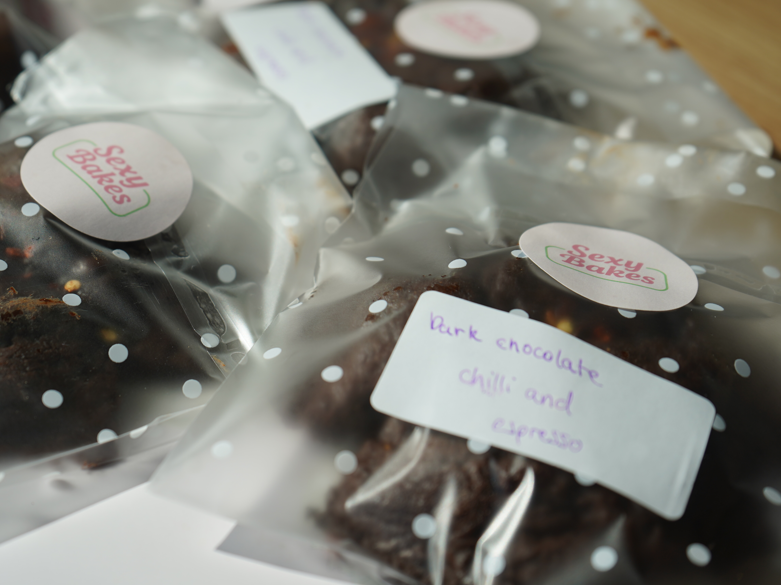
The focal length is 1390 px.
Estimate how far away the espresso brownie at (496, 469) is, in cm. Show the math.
Opposite edges: (294, 417), (780, 417)
Actual size ≈ 10.7 cm
Apparent size = 780 − 294 = 486 px
Distance = focal length × actual size / apparent size = 1390 × 10.7 / 486 = 30.6 cm
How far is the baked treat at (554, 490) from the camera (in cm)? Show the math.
Opposite edges: (293, 412), (780, 412)
Actual size ≈ 10.6 cm
Apparent size = 780 − 293 = 487 px
Distance = focal length × actual size / apparent size = 1390 × 10.6 / 487 = 30.3 cm
